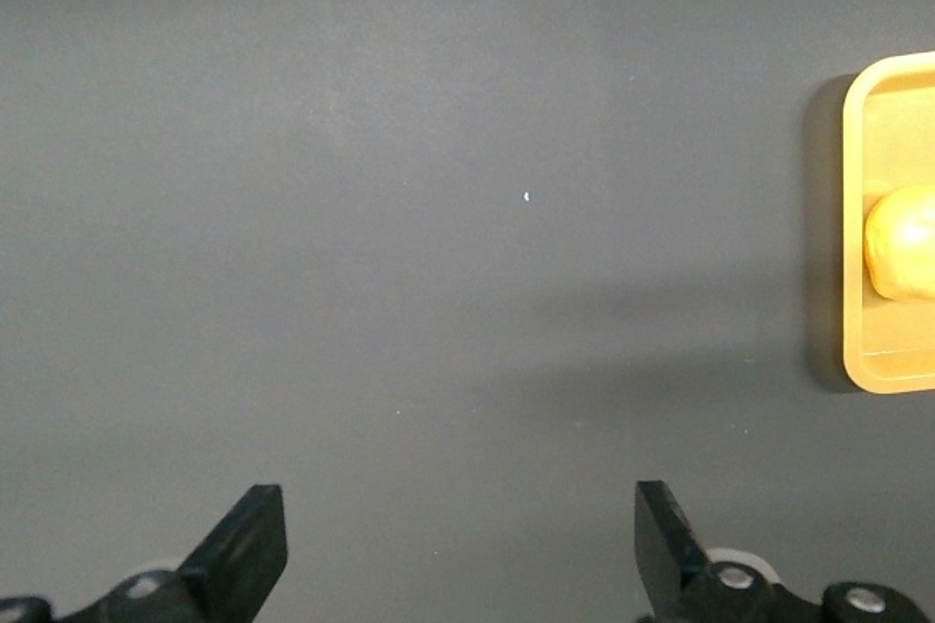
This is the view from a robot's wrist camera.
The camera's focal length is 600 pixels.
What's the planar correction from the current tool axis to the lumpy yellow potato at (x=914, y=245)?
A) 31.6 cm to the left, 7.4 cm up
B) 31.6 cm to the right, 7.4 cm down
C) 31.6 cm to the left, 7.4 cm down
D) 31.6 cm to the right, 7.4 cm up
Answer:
D)
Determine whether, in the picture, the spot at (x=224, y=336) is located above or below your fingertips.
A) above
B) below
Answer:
A)
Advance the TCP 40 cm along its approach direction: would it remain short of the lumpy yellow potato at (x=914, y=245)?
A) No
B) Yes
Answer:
A)
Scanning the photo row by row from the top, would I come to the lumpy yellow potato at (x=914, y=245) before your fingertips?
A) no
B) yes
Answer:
B)
